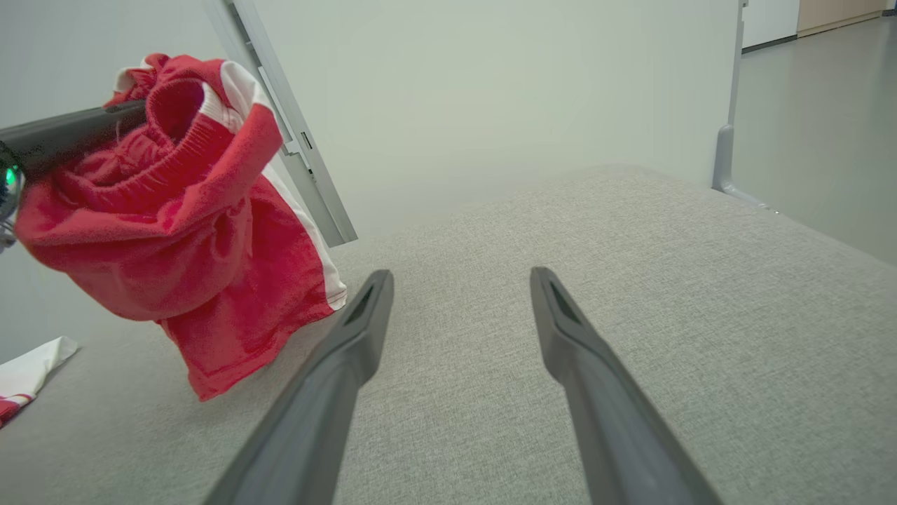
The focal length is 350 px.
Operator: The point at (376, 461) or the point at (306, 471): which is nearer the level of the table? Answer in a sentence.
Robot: The one that's lower is the point at (376, 461).
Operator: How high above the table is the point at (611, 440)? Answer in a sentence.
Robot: Measured up from the table, the point at (611, 440) is at 138 millimeters.
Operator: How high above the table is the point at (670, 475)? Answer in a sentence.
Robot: Measured up from the table, the point at (670, 475) is at 139 millimeters.
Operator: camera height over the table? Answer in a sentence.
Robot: The lens's height over the table is 205 millimeters.
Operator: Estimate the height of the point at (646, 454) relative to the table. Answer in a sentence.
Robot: The point at (646, 454) is 138 millimeters above the table.
